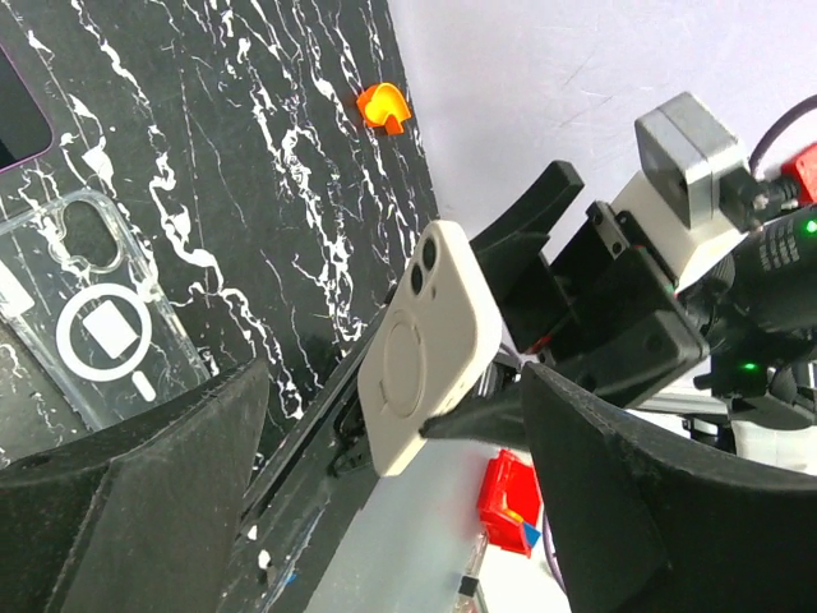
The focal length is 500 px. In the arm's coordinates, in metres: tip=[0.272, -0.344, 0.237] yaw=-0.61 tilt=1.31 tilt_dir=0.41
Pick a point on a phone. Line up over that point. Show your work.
Phone: at (438, 337)
Spot straight below the gripper: (11, 360)
Error right in the image ≈ 0.076 m
Error up in the image ≈ 0.013 m
Image right, in the arm's axes = (cos(yaw), sin(yaw)) = (cos(-0.61), sin(-0.61)) = (0.820, -0.573)
Image up, in the arm's axes = (-sin(yaw), cos(yaw)) = (0.573, 0.820)
Move = error right × image right + error up × image up = 0.076 × (0.820, -0.573) + 0.013 × (0.573, 0.820) = (0.070, -0.033) m
Goal = tip + move = (0.272, -0.344) + (0.070, -0.033) = (0.342, -0.377) m
Length of the move = √(0.070² + (-0.033)²) = 0.077 m
Already lined up (within 0.02 m)? 0.077 ≥ 0.02, so no
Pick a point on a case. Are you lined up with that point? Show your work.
Case: at (100, 326)
Spot straight below the gripper: (11, 360)
Error right in the image ≈ 0.042 m
Error up in the image ≈ 0.020 m
Image right, in the arm's axes = (cos(yaw), sin(yaw)) = (cos(-0.61), sin(-0.61)) = (0.820, -0.573)
Image up, in the arm's axes = (-sin(yaw), cos(yaw)) = (0.573, 0.820)
Move = error right × image right + error up × image up = 0.042 × (0.820, -0.573) + 0.020 × (0.573, 0.820) = (0.046, -0.008) m
Goal = tip + move = (0.272, -0.344) + (0.046, -0.008) = (0.318, -0.352) m
Length of the move = √(0.046² + (-0.008)²) = 0.047 m
Lined up (within 0.02 m)? 0.047 ≥ 0.02, so no
